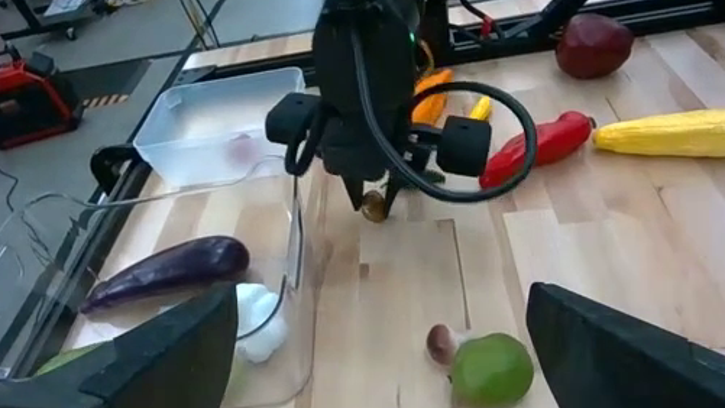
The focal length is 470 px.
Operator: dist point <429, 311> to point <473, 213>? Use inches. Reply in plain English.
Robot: 4.4 in or so.
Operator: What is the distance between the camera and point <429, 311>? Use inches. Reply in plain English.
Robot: Around 14.6 in.
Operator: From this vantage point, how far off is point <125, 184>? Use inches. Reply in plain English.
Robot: 21.4 in.
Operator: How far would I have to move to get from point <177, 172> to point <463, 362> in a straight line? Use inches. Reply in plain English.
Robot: That's roughly 15.3 in.
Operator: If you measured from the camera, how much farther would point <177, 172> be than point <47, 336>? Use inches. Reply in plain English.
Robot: 5.5 in.
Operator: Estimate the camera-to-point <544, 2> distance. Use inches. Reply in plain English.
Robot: Estimated at 27.4 in.
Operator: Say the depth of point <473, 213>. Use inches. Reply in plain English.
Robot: Its depth is about 17.2 in.
